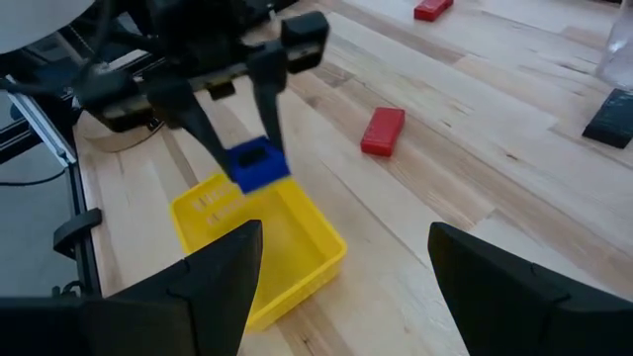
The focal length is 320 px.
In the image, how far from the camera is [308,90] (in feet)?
1.535

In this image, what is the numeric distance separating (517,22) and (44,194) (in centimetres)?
74.1

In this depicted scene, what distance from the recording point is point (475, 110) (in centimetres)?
37.4

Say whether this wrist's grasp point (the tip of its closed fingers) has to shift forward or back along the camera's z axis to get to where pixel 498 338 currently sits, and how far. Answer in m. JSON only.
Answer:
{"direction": "back", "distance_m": 0.037}

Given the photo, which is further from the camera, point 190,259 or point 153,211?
point 153,211

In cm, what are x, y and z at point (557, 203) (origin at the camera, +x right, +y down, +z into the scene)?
(21.7, 2.1, 28.7)

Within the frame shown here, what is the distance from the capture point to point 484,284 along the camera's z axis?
7.7cm

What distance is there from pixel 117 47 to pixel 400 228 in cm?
66.0

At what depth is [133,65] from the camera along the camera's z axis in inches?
23.68

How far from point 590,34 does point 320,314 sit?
1.559 feet

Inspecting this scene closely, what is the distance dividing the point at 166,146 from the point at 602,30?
600 millimetres

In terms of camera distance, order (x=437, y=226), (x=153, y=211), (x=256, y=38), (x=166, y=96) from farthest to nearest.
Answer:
(x=256, y=38), (x=153, y=211), (x=166, y=96), (x=437, y=226)

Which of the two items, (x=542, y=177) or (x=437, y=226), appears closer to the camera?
(x=437, y=226)

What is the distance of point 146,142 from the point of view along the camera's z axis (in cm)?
48.1

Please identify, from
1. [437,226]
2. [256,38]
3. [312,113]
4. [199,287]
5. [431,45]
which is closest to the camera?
[199,287]

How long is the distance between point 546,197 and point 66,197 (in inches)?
23.63

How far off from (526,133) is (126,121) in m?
0.380

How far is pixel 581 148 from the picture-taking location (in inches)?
12.34

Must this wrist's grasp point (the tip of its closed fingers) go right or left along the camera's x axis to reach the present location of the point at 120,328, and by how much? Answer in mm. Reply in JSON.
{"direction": "left", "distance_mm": 36}

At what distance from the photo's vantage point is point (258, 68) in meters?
0.229

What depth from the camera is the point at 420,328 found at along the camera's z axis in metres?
0.253

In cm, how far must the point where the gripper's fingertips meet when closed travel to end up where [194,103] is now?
16.4

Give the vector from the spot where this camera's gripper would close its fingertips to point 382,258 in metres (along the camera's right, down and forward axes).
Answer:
(0.050, 0.053, 0.185)

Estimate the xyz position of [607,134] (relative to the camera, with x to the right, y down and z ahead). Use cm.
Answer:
(27.8, -4.3, 30.3)

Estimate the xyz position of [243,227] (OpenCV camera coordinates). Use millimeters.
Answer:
(-22, 15, 100)

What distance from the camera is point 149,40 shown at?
55.8 cm

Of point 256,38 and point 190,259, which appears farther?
point 256,38
